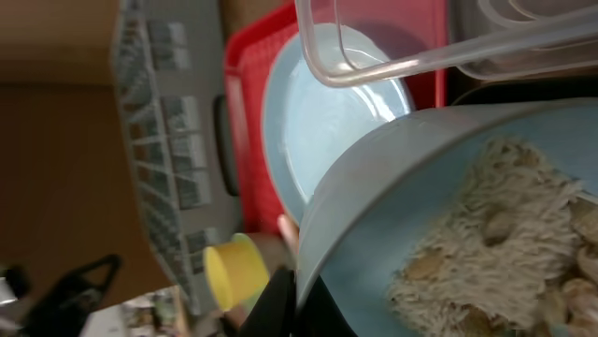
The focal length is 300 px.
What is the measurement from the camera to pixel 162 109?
393mm

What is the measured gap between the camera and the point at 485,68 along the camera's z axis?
15.4 cm

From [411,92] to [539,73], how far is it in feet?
0.227

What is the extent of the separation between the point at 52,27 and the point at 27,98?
22.2 centimetres

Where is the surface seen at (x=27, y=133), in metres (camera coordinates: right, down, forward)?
(-0.690, -0.088, 0.771)

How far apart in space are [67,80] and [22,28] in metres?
0.184

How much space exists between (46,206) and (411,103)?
95.9 centimetres

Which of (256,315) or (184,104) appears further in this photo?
(184,104)

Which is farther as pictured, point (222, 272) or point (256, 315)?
point (222, 272)

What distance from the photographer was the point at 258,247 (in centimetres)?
33.9

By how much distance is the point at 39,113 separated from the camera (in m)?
0.785

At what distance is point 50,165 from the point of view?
0.792 m

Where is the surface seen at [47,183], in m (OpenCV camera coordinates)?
(-0.655, 0.042, 0.790)

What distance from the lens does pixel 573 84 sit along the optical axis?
11.7 centimetres

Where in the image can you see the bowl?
(392, 196)

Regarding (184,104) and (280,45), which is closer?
(280,45)

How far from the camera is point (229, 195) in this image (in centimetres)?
44.4

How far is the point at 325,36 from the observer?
0.751 feet
